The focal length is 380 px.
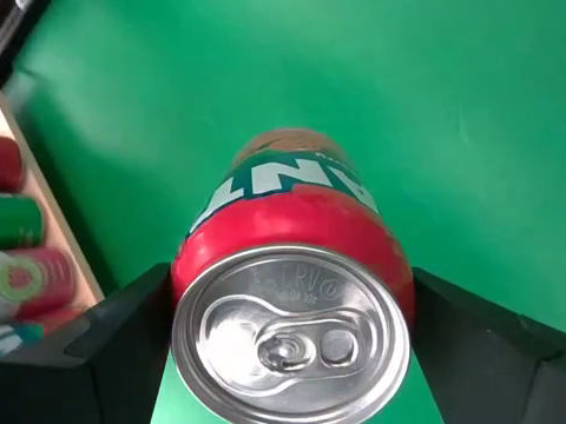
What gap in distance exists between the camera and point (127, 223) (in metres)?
0.393

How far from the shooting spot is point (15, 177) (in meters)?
0.377

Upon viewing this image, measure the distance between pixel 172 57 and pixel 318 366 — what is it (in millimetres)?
365

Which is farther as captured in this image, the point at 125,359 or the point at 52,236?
the point at 52,236

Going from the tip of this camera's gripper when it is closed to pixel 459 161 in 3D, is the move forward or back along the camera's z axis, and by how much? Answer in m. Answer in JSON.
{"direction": "forward", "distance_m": 0.165}

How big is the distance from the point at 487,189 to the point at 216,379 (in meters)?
0.247

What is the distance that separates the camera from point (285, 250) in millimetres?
75

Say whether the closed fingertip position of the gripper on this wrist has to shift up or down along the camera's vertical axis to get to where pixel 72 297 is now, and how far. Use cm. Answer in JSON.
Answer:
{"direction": "down", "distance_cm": 6.4}

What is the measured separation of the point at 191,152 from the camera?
362mm

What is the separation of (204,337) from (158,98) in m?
0.347

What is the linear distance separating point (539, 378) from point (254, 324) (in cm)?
4.9

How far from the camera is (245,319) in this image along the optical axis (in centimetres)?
7.9

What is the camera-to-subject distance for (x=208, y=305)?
0.079 metres

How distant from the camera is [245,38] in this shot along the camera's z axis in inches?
13.40

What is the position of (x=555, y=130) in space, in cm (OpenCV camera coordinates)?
(17.3, -5.2, 25.4)

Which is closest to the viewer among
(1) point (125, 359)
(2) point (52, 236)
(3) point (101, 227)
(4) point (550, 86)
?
(1) point (125, 359)

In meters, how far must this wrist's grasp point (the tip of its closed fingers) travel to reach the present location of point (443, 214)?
0.204

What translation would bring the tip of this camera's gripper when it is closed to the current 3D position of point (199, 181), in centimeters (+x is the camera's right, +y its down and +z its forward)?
(-8.1, -4.8, 24.9)

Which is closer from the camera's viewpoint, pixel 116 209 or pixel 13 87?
pixel 116 209

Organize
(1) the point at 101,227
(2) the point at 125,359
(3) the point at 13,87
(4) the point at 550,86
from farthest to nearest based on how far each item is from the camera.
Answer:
(3) the point at 13,87 → (1) the point at 101,227 → (4) the point at 550,86 → (2) the point at 125,359

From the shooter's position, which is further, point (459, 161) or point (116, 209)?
point (116, 209)

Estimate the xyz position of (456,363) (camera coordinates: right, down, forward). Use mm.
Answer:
(36, 32, 82)

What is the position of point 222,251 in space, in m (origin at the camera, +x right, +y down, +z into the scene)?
(-0.013, 0.008, 0.080)

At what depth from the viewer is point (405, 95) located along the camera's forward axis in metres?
0.289

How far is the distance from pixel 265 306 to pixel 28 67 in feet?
1.740

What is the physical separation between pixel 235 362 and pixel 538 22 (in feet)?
0.958

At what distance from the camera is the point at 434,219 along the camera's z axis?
281 mm
